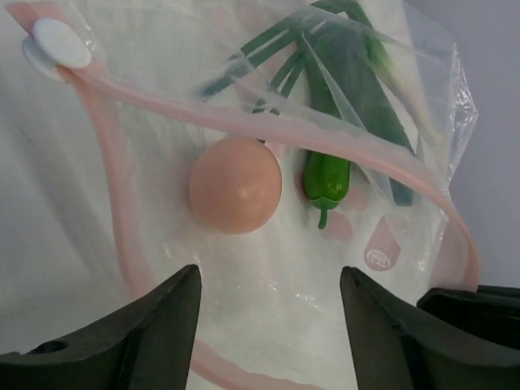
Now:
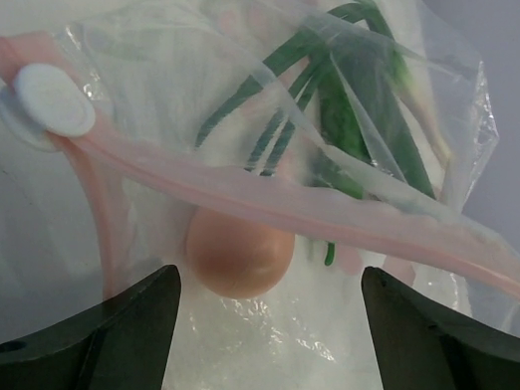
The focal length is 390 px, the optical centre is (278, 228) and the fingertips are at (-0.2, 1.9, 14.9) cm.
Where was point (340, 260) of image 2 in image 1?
[332, 226]
